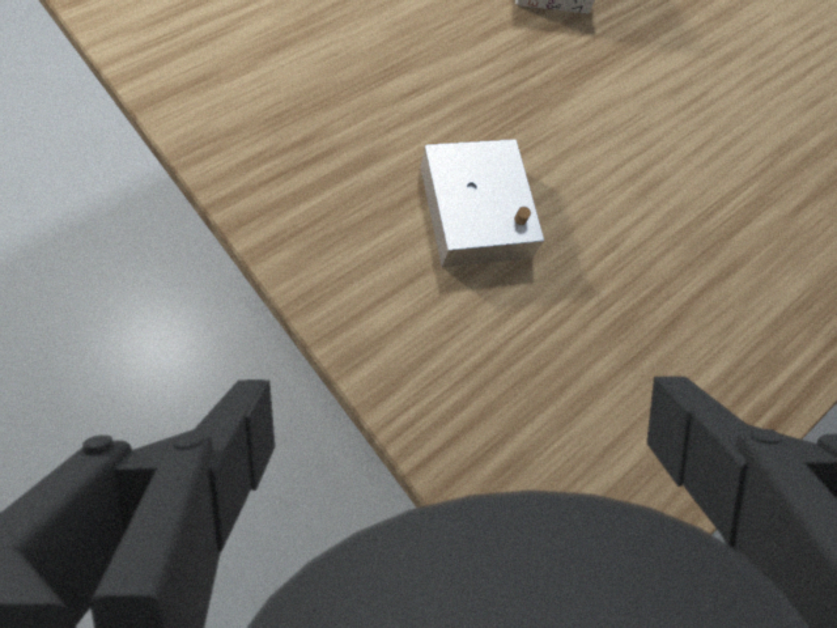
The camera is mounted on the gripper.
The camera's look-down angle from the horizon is 67 degrees.
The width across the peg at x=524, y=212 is 0.01 meters.
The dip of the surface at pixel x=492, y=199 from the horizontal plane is 0 degrees.
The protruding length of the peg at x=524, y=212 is 0.01 meters.
